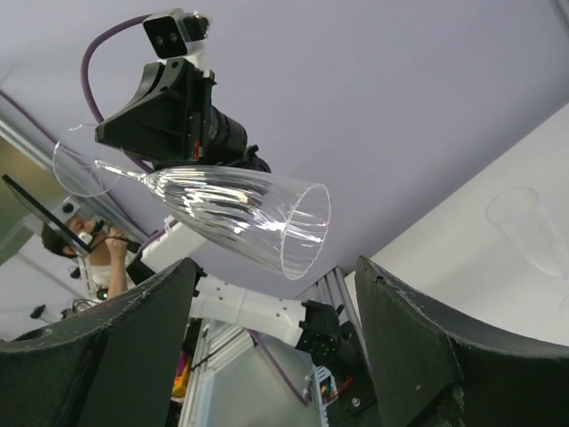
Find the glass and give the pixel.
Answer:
[239,213]

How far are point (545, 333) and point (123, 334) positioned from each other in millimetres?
562

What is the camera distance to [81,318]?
0.085 metres

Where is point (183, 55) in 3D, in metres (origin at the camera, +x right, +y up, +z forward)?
(-0.107, 0.167, 0.376)

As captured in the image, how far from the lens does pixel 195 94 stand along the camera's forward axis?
1.177 ft

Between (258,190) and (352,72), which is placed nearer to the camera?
(258,190)

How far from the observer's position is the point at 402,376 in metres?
0.092

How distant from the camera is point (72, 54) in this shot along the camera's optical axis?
0.715 meters

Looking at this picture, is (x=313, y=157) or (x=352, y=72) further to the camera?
(x=313, y=157)

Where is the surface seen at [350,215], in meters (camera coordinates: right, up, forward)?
(0.164, -0.005, 0.891)

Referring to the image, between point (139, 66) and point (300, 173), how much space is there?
41.2 cm

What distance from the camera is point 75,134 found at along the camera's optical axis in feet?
2.546

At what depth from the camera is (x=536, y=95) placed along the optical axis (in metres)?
0.793

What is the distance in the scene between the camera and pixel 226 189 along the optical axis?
0.669 feet

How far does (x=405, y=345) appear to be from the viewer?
3.51 inches

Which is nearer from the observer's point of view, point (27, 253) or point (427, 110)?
point (427, 110)

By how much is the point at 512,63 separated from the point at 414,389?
0.901m
